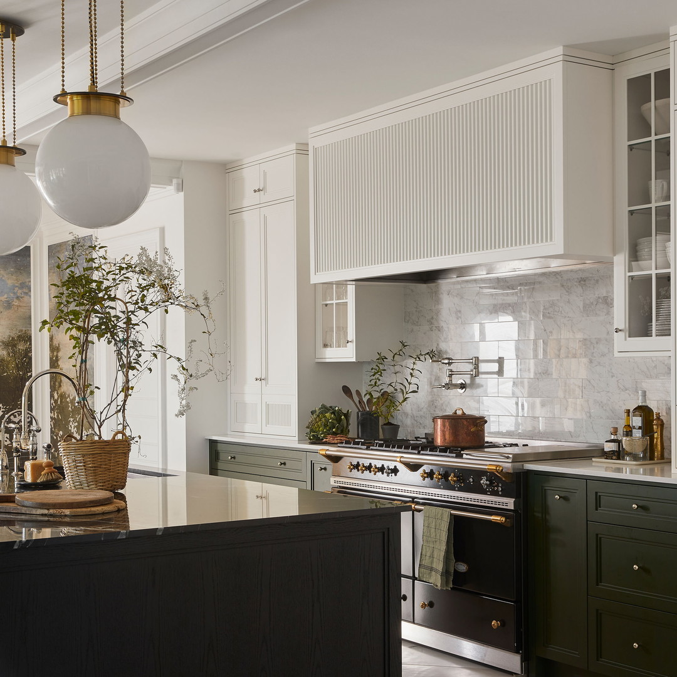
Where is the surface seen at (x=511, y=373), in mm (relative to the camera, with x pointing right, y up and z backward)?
(948, -190, -4980)

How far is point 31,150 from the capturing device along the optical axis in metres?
5.90

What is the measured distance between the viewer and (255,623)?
8.03 feet

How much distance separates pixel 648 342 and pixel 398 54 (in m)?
1.70

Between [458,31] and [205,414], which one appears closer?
[458,31]

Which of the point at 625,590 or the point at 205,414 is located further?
the point at 205,414

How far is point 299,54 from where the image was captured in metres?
4.12

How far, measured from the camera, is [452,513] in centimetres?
434

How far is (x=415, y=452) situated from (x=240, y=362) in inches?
78.4

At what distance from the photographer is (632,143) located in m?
4.10

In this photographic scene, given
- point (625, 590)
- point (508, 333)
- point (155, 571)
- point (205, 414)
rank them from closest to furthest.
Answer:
1. point (155, 571)
2. point (625, 590)
3. point (508, 333)
4. point (205, 414)

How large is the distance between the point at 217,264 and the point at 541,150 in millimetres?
2827

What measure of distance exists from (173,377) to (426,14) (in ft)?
5.87

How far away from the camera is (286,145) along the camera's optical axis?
5812 millimetres

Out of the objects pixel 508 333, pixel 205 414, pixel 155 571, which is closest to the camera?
pixel 155 571

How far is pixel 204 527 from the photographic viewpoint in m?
2.34

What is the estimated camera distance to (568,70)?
4.02 meters

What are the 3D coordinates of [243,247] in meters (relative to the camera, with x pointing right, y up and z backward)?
(-0.64, 0.61, -6.18)

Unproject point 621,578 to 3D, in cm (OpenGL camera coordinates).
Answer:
(116, -98, -372)

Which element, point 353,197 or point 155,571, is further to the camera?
point 353,197

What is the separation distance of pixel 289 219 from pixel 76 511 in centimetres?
355

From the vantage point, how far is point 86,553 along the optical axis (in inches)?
87.0

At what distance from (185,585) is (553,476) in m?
2.10
